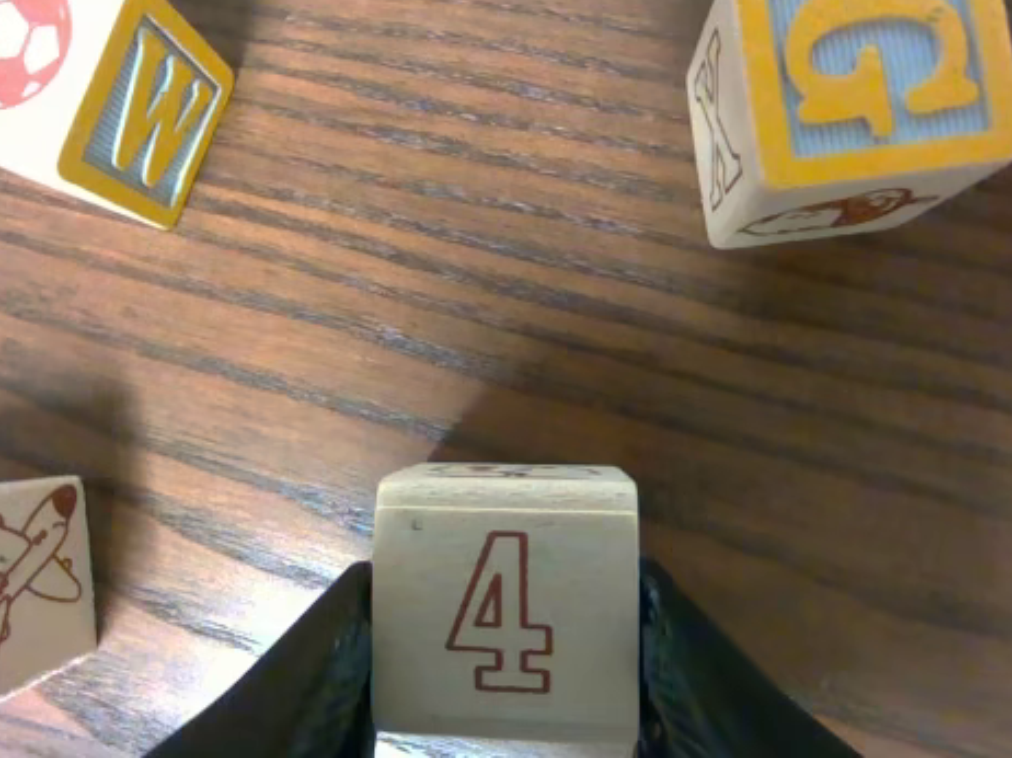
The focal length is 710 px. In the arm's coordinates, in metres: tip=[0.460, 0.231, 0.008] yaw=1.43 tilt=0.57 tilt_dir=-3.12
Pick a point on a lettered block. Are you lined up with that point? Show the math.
Lettered block: pixel (504, 590)
Where the gripper would land: (489, 621)
Error right in the image ≈ 0.004 m
Error up in the image ≈ 0.008 m
Image right, in the arm's axes = (cos(yaw), sin(yaw)) = (cos(1.43), sin(1.43)) = (0.140, 0.990)
Image up, in the arm's axes = (-sin(yaw), cos(yaw)) = (-0.990, 0.140)
Move = error right × image right + error up × image up = 0.004 × (0.140, 0.990) + 0.008 × (-0.990, 0.140) = (-0.007, 0.005) m
New position = tip + move = (0.460, 0.231) + (-0.007, 0.005) = (0.453, 0.236) m
Length of the move = √((-0.007)² + 0.005²) = 0.009 m
Lined up (within 0.02 m)? 0.009 < 0.02, so yes
